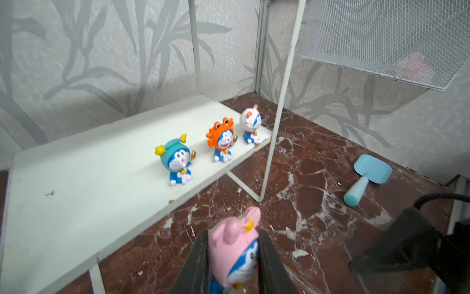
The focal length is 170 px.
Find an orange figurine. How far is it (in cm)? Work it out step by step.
Pixel: (222, 139)
Opposite edges: (217, 121), (227, 161)
Size in the image = √((227 − 217)² + (161 − 121)²) = 41 px
Real size ≈ 4.9 cm
Distance from the camera = focal length × real size ÷ size in the image = 170 × 4.9 ÷ 41 = 20.3 cm
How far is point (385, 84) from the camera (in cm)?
47.9
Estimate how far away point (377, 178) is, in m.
0.400
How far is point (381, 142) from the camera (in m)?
0.534
